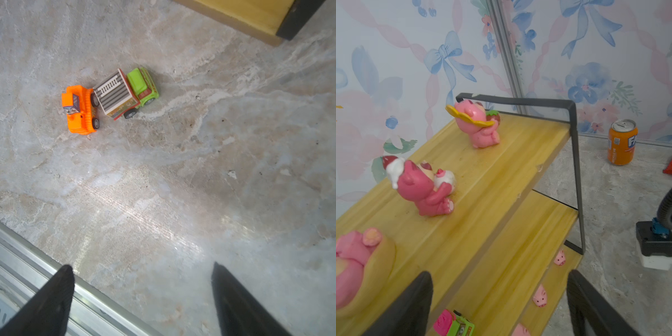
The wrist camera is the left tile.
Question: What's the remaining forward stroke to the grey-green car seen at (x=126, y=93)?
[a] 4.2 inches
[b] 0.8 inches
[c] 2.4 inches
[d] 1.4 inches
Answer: a

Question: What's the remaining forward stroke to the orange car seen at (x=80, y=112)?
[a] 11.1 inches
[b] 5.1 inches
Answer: b

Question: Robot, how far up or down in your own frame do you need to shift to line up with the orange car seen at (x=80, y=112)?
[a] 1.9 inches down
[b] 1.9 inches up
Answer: b

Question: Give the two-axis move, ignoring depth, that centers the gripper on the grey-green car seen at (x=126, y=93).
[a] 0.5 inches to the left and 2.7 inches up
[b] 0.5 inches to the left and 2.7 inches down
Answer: a

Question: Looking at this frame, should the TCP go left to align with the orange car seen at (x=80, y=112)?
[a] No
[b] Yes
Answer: b

